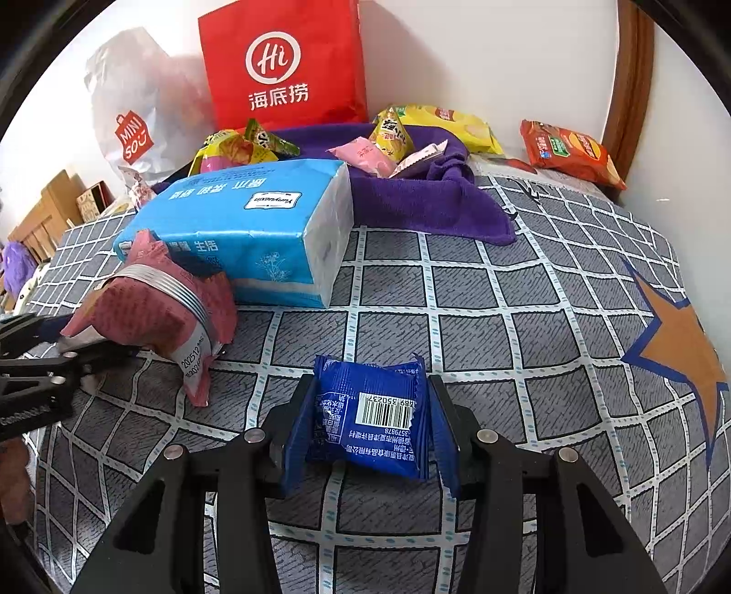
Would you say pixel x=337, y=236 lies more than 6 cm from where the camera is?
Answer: Yes
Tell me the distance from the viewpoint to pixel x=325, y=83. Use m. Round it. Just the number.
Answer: 0.27
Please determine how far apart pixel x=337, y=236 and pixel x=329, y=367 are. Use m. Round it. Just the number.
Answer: 0.08
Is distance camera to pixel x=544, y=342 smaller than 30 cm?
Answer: Yes
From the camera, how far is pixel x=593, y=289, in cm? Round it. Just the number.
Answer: 16
